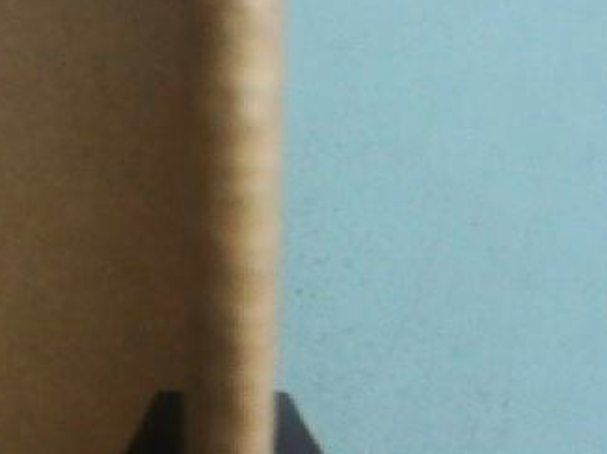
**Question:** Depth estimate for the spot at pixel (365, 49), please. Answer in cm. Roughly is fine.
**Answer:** approx. 40 cm

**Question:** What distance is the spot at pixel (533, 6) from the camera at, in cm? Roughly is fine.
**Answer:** approx. 42 cm

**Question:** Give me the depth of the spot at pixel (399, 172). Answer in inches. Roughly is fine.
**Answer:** approx. 15 in

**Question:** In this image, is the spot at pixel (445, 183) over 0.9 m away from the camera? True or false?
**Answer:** false

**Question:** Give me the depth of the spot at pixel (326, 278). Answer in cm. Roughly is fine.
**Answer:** approx. 37 cm

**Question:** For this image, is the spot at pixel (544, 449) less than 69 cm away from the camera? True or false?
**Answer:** true

